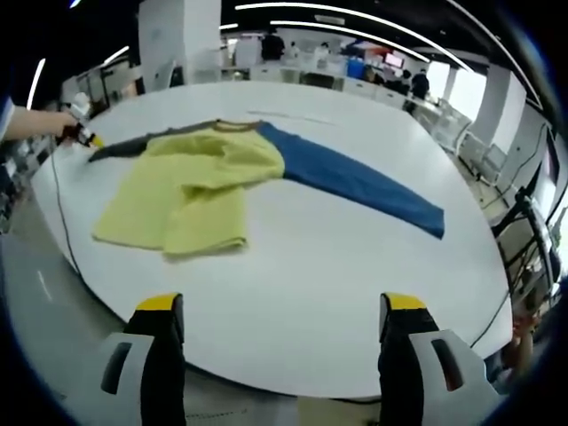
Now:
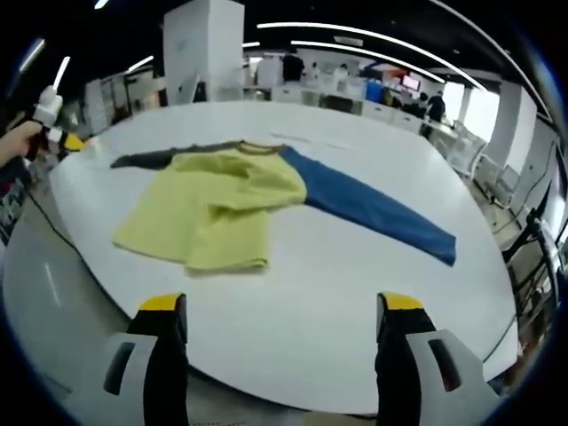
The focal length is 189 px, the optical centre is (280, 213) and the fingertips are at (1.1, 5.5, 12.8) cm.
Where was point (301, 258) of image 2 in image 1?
[281, 234]
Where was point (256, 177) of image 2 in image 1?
[232, 154]
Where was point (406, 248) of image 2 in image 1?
[391, 221]
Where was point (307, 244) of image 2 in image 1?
[287, 219]
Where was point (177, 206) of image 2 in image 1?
[153, 191]
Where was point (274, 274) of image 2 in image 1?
[254, 253]
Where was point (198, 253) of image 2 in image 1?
[175, 237]
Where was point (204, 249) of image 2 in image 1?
[181, 233]
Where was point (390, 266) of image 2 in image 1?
[376, 240]
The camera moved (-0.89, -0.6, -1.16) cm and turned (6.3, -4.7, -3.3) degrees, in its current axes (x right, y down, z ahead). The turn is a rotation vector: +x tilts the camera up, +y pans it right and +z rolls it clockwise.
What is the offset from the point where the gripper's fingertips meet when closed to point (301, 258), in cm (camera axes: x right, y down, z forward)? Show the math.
Same point in image 1: (281, 234)
Lens distortion: small
With the camera's turn undone = (281, 234) rotated by (-6.3, 4.7, 3.3) degrees = (295, 256)
Shift in x = 295 − 301 = -6 px, too small to triangulate
Depth by eye ≈ 23.1 cm
Right of the camera ≈ 2.6 cm
Down from the camera ≈ 5.7 cm
From the fingertips = (right, down, depth) − fingertips = (2.6, 5.7, 23.1) − (1.1, 5.5, 12.8) = (1.5, 0.2, 10.3) cm
Is that point where the fingertips would close? no
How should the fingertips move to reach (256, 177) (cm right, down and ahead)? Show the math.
Same point in image 1: (232, 154)
Lens distortion: small
With the camera's turn undone = (232, 154) rotated by (-6.3, 4.7, 3.3) degrees = (252, 175)
Shift in x = 252 − 256 = -4 px, too small to triangulate
Depth by eye ≈ 33.5 cm
Right of the camera ≈ -4.5 cm
Down from the camera ≈ -6.6 cm
From the fingertips = (right, down, depth) − fingertips = (-4.5, -6.6, 33.5) − (1.1, 5.5, 12.8) = (-5.6, -12.1, 20.7) cm
Is that point where the fingertips would close? no
